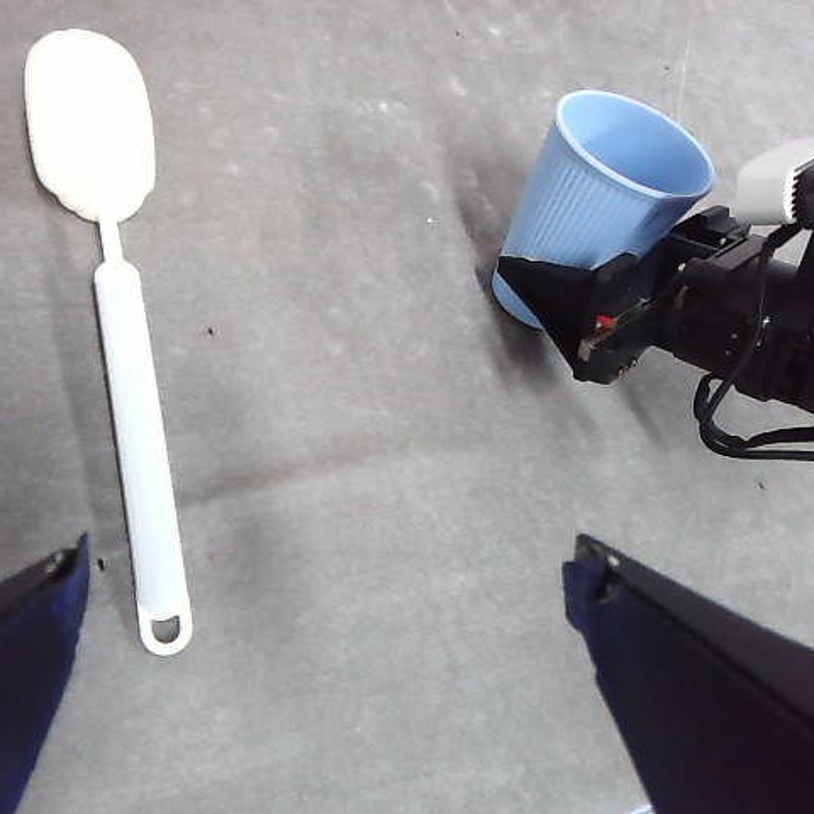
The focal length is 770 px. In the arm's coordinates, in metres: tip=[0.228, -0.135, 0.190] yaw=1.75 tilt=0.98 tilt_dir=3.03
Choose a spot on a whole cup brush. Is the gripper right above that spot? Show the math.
Whole cup brush: at (129, 407)
Where the gripper would land: (135, 734)
Error right in the image ≈ -0.023 m
Error up in the image ≈ 0.118 m
Image right, in the arm's axes = (cos(yaw), sin(yaw)) = (cos(1.75), sin(1.75)) = (-0.178, 0.984)
Image up, in the arm's axes = (-sin(yaw), cos(yaw)) = (-0.984, -0.178)
Move = error right × image right + error up × image up = -0.023 × (-0.178, 0.984) + 0.118 × (-0.984, -0.178) = (-0.112, -0.044) m
Target = tip + move = (0.228, -0.135) + (-0.112, -0.044) = (0.116, -0.179) m
Length of the move = √((-0.112)² + (-0.044)²) = 0.120 m
Lined up (within 0.02 m)? 0.120 ≥ 0.02, so no
